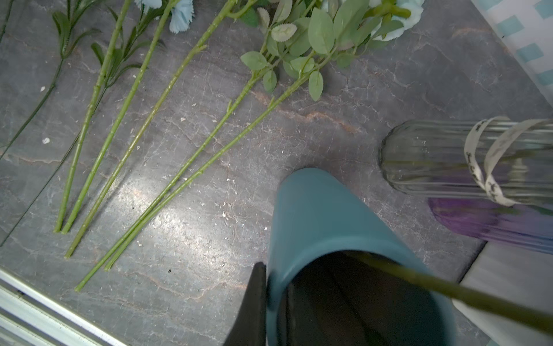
* **est. distance the spot at (226, 12) to the spot at (64, 328) (cm):** 43.5
* **the spot at (496, 176) z-depth (cm):** 17.0
* **the spot at (432, 150) distance to camera (cm):** 22.1
* **estimated depth of the spot at (226, 12) (cm):** 21.8
